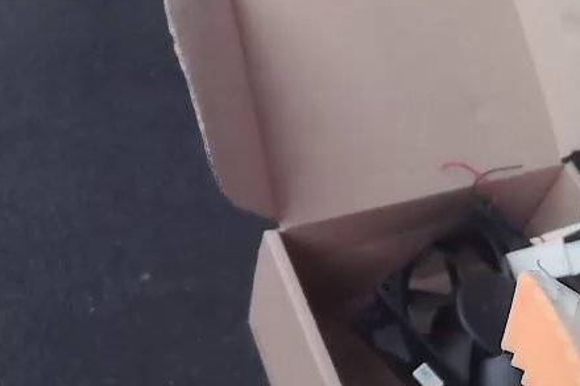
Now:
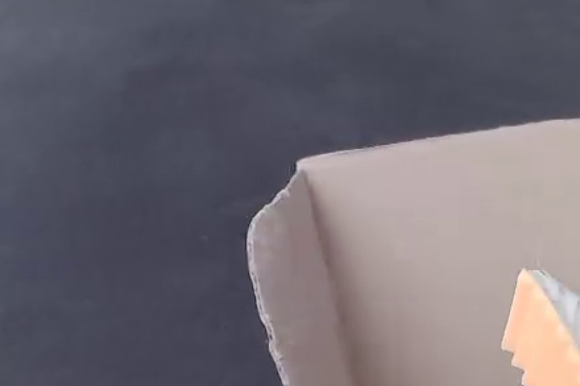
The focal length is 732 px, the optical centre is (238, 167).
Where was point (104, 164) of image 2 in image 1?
[79, 27]
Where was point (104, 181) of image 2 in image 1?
[79, 39]
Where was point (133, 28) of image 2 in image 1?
out of view
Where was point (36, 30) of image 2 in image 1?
out of view
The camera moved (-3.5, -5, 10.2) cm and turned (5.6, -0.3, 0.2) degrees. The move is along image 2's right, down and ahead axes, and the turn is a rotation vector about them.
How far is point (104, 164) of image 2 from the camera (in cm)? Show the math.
In image 1: (79, 27)
Lens distortion: too large to triangulate
Depth by eye ≈ 42.6 cm
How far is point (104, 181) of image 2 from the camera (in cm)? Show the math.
In image 1: (79, 39)
Lens distortion: too large to triangulate
Depth by eye ≈ 41.7 cm
